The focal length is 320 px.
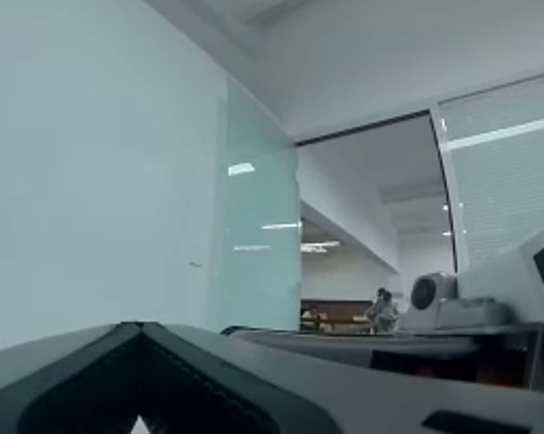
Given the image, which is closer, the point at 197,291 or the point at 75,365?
the point at 75,365

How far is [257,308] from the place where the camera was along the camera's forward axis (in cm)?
156.7

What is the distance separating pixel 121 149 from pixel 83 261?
0.411 m

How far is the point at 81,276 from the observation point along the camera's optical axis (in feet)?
2.704

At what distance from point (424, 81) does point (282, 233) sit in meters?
1.191

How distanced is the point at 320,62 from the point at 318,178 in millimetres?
1030

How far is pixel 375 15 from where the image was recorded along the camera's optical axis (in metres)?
1.989

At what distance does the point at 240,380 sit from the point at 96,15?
1.288 m

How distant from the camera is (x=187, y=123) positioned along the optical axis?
1318mm

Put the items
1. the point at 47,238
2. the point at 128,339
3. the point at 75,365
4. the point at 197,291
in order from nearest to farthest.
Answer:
the point at 75,365
the point at 128,339
the point at 47,238
the point at 197,291

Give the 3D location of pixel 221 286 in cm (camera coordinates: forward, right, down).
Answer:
(136.6, -20.2, 29.8)

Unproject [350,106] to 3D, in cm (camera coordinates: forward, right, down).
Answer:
(200.6, 50.8, -65.6)

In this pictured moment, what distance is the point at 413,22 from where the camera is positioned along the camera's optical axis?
1880 mm

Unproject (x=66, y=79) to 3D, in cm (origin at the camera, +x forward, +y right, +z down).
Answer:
(79.0, -61.8, -43.5)

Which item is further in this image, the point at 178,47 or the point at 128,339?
the point at 178,47

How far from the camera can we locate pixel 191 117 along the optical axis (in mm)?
1351

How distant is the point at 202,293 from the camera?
4.294 ft

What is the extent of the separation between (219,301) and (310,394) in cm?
133.1

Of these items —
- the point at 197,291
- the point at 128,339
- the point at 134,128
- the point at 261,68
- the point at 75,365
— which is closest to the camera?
the point at 75,365

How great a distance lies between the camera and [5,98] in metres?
0.609

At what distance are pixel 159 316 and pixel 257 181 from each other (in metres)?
0.891

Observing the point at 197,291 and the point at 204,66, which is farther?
the point at 204,66

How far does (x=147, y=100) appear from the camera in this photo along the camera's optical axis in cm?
111.1
